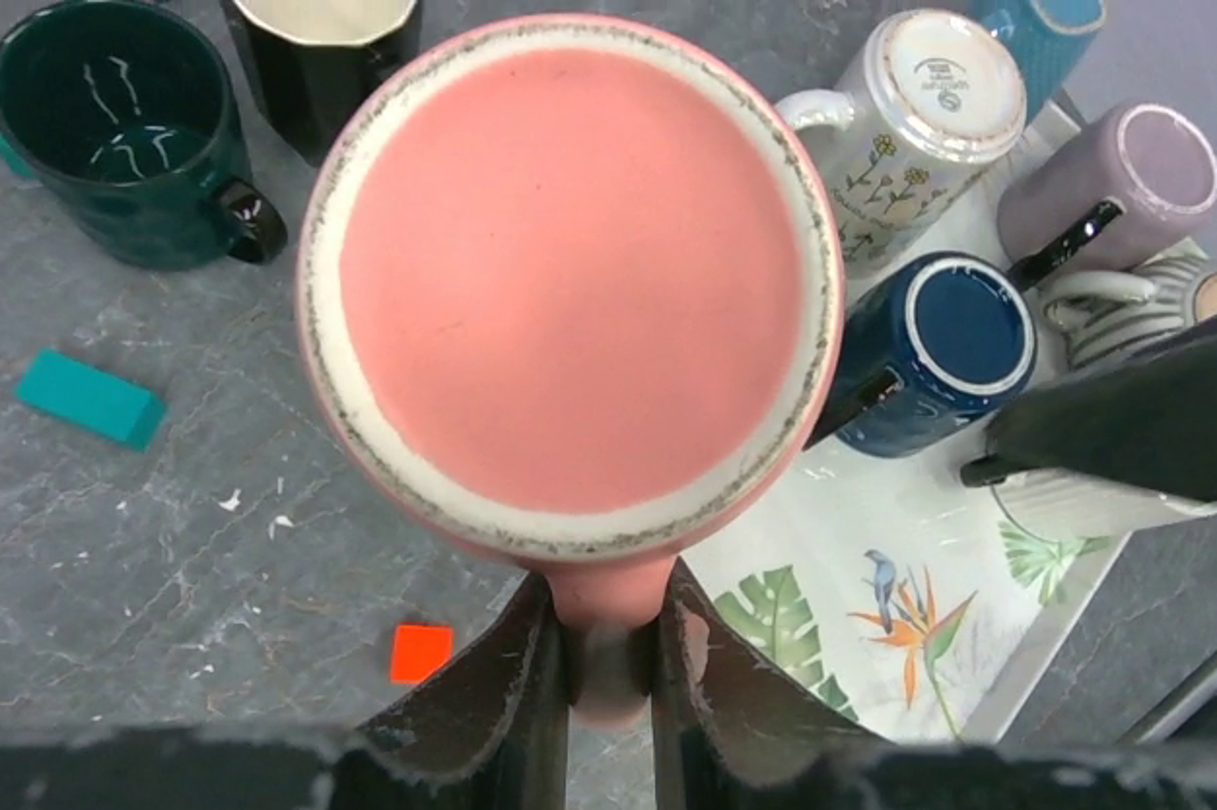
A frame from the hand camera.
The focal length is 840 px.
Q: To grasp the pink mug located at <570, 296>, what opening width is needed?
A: 5.8 cm
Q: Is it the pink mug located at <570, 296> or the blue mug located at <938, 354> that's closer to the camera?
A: the pink mug
